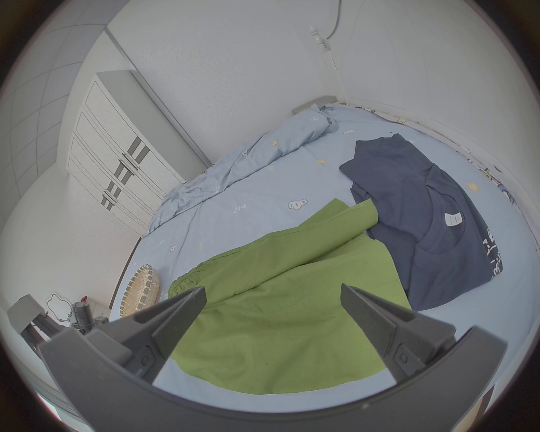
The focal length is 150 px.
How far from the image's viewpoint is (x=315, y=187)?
40.2 centimetres

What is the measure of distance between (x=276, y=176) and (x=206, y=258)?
0.382m

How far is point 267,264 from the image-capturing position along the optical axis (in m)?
0.261

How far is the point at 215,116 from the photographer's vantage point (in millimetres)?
1320

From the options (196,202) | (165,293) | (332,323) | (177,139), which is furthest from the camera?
(177,139)

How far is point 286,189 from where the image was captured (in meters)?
0.462

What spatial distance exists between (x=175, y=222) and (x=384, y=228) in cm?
96.8

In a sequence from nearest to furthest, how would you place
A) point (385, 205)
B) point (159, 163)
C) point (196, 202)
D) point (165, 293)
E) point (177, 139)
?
point (385, 205)
point (165, 293)
point (196, 202)
point (159, 163)
point (177, 139)

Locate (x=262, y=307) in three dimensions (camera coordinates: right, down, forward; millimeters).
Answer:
(-13, 165, 238)

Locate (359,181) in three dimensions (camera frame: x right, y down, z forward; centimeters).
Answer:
(22.5, -8.7, 32.5)

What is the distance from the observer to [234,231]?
45.5 cm

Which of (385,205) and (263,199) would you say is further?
(263,199)

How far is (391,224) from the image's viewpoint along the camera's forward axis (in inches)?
8.57

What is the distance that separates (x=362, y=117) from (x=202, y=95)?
1.496 m

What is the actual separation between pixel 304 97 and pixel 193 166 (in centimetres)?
140.5

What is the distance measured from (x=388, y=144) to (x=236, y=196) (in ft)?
1.902

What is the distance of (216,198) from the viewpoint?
693mm

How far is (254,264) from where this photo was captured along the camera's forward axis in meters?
0.273

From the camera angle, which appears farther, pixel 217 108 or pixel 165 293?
pixel 217 108

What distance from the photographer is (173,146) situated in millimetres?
1256

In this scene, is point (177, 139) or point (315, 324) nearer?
point (315, 324)

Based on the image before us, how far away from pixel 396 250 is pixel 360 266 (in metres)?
0.080

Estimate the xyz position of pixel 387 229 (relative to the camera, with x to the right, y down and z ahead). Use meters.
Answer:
(0.218, 0.024, 0.222)
